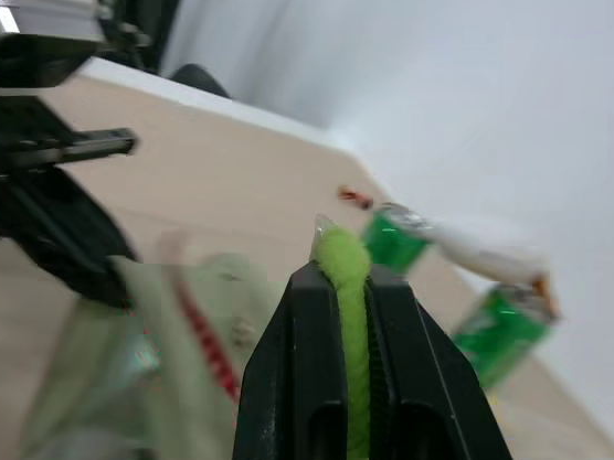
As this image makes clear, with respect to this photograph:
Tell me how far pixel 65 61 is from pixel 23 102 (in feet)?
0.088

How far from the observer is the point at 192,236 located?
429 millimetres

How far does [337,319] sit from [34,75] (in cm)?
16.7

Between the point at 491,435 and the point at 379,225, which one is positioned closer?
the point at 491,435

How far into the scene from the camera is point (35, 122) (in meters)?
0.171

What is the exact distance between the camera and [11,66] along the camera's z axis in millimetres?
155

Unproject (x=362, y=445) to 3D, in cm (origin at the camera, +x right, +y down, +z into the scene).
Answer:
(0.9, 3.4, 6.9)

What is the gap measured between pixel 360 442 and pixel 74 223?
14.1cm

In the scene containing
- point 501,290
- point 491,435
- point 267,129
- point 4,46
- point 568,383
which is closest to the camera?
point 491,435

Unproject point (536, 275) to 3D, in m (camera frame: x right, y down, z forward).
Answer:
(0.192, 0.038, 0.367)

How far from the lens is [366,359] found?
71 millimetres

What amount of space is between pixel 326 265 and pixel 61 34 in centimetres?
13.9

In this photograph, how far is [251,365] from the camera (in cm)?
6.6

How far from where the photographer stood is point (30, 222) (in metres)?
0.158

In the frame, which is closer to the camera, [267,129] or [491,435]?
[491,435]

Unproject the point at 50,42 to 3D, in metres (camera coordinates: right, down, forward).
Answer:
(-0.092, -0.067, 0.152)

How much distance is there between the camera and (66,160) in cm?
18.0

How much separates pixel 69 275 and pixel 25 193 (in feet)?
0.113

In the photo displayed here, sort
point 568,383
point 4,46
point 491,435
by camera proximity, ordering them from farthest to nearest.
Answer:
point 568,383
point 4,46
point 491,435

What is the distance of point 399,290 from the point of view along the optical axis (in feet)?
0.254

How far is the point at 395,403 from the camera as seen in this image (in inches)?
2.40
